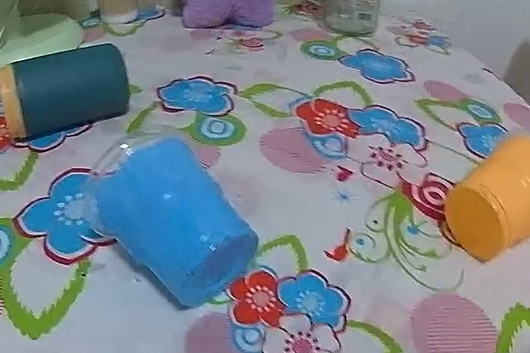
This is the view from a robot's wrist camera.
Query: After mirroring the image left-to-right, would the dark teal cup at (66, 87) sit to the left or right of the blue cup at (170, 227)?
Result: right
Query: A person faces the camera. To push the orange cup at (511, 203) toward the blue cup at (170, 227), which way should they slide it, their left or right?
Result: right
Query: For a time-of-flight sensor at the lens, would the blue cup at (170, 227) or the dark teal cup at (66, 87) return its echo earlier? Answer the dark teal cup at (66, 87) or the blue cup at (170, 227).
Result: the blue cup
Query: If a person looks straight into the lens, is the orange cup at (511, 203) on their right side relative to the dark teal cup at (66, 87)?
Result: no
